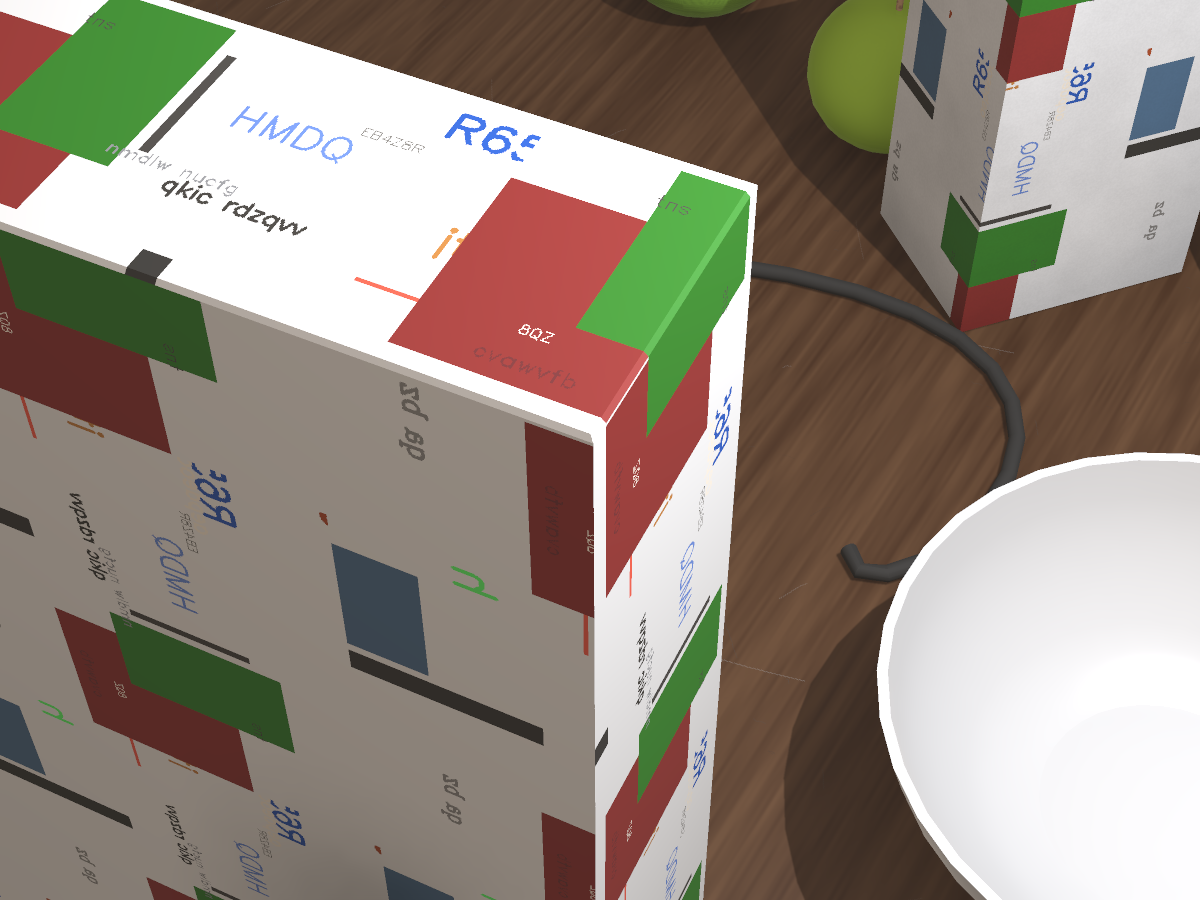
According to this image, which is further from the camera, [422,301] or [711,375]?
[711,375]

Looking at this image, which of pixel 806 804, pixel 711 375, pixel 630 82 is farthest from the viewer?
pixel 630 82

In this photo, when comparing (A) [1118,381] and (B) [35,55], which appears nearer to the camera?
(B) [35,55]

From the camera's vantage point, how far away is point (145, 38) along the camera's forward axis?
1.111 ft

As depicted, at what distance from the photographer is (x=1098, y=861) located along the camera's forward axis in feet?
1.898

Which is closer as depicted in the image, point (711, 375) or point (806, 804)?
point (711, 375)

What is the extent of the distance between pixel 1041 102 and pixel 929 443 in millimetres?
118

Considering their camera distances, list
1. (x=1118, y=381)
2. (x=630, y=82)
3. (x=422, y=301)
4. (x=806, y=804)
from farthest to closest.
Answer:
(x=630, y=82)
(x=1118, y=381)
(x=806, y=804)
(x=422, y=301)

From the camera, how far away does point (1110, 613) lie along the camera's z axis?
0.619 meters

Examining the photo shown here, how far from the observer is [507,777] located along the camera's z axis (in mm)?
361

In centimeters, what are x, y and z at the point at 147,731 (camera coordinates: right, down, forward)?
(-9.2, 5.7, 41.6)

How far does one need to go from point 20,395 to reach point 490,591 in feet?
0.290

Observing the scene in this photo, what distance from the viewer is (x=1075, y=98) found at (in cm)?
65.0

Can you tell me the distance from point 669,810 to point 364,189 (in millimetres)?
159

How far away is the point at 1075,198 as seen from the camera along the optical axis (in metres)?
0.687

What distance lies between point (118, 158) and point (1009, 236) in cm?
42.7

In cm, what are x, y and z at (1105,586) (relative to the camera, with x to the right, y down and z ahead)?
(15.2, 4.1, 61.8)

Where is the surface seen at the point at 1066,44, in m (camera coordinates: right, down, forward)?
(0.143, -0.125, 0.631)

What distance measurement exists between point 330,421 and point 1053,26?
384 millimetres

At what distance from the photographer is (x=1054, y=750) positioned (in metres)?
0.603

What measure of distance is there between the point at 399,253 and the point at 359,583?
6.1 centimetres

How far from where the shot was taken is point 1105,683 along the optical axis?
0.616m

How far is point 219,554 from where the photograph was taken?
351mm
